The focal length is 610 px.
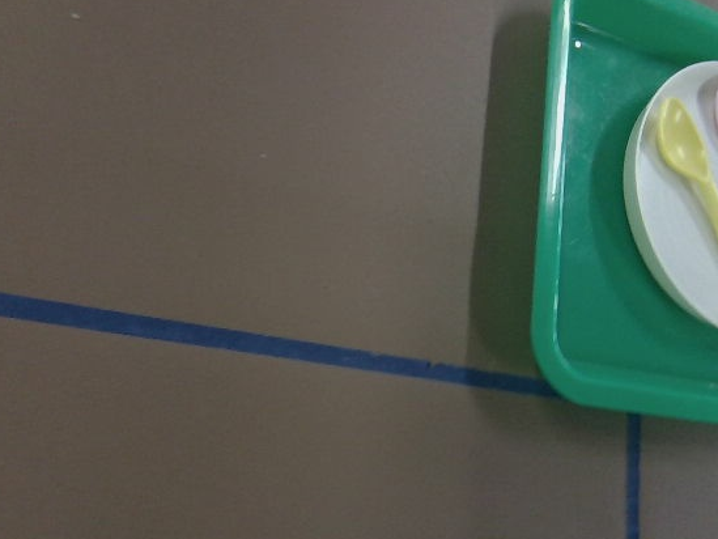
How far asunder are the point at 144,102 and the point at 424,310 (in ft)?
0.556

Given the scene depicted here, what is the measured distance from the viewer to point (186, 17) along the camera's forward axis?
293mm

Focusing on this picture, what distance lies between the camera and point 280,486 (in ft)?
0.920

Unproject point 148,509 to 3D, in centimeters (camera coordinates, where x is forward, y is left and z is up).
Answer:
(26.1, 9.0, -10.3)

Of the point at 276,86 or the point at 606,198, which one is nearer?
the point at 276,86

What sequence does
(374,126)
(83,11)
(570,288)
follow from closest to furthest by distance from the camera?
(83,11), (374,126), (570,288)

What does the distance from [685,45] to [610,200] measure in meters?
0.118

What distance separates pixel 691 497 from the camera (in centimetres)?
35.9

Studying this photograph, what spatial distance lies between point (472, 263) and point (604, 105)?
0.455 ft

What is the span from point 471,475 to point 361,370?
80mm

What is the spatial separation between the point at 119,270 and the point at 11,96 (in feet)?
0.288

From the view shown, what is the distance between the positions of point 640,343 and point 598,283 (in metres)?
0.044

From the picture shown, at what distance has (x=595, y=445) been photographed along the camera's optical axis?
340mm

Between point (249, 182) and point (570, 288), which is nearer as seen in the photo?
point (249, 182)

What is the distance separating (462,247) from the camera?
0.328m

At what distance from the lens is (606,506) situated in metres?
0.338

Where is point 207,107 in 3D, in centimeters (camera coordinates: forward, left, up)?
(29.1, 7.3, 7.7)

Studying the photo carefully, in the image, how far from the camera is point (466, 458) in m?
0.313

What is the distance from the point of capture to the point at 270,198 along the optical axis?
0.296 m

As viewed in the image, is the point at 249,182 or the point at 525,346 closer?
the point at 249,182

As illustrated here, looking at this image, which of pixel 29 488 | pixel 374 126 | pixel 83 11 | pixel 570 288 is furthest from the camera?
pixel 570 288

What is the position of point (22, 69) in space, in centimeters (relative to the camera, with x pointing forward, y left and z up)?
(26.5, 14.7, 8.7)

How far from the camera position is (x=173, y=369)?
0.889 feet
